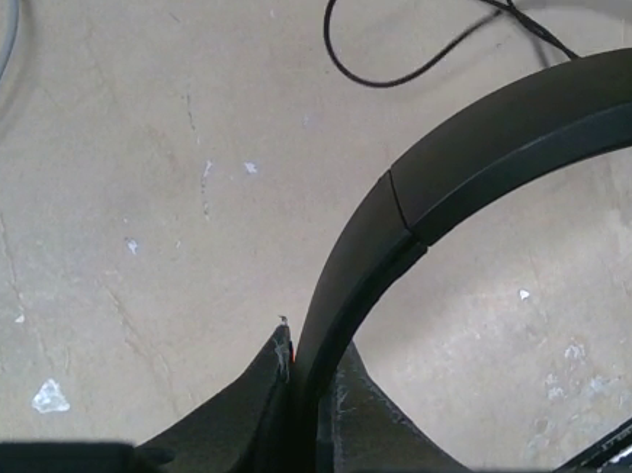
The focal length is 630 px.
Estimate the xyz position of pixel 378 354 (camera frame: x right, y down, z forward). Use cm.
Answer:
(3.4, 6.3, 33.4)

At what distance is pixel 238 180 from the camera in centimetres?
32.5

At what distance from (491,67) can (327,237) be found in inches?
5.18

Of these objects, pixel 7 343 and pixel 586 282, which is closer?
pixel 7 343

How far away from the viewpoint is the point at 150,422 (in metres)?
0.321

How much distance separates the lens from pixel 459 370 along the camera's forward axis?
13.37 inches

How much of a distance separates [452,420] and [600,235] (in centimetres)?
13.5

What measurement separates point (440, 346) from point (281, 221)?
0.361 ft

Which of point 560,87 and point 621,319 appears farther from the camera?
point 621,319

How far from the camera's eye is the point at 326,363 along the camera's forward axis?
9.8 cm

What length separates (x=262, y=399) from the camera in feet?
0.329

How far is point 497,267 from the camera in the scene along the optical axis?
1.122 feet

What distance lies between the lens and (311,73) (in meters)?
0.329

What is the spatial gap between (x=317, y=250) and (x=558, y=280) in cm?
13.9

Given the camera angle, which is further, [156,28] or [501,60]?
[501,60]

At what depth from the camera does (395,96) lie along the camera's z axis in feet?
1.098

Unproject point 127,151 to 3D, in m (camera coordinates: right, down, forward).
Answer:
(-0.094, -0.043, 0.319)

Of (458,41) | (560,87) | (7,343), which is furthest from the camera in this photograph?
(458,41)

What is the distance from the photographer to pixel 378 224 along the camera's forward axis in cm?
9.3

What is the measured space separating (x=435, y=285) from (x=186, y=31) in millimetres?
186

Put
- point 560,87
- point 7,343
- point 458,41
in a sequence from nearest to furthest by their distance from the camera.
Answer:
point 560,87 → point 7,343 → point 458,41

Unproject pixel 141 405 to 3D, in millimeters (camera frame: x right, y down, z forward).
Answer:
(-88, 85, 320)

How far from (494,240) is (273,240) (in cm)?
12.2
